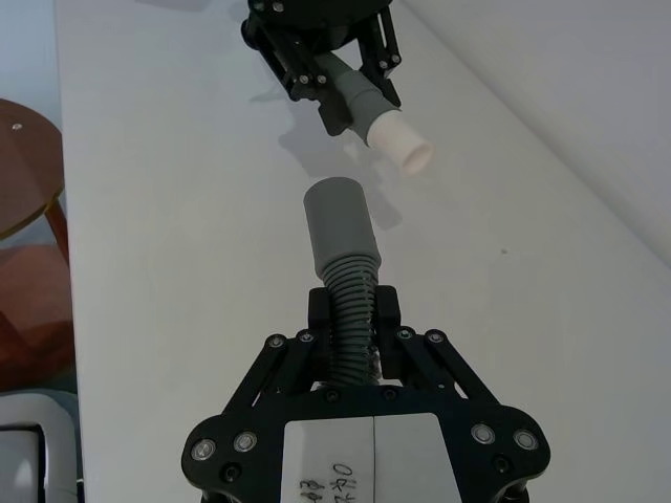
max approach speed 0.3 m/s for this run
What is the depth value of the spot at pixel (466, 78)?
Answer:
Maybe 507 mm.
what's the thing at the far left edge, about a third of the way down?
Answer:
a round brown stool or small table
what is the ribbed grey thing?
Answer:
It's a flexible corrugated hose with a smooth end.
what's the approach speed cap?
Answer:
0.3 m/s
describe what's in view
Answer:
Two black grippers over a white surface, one holding a ribbed grey hose and the other a grey tube with a white end, with some furniture off to the left.
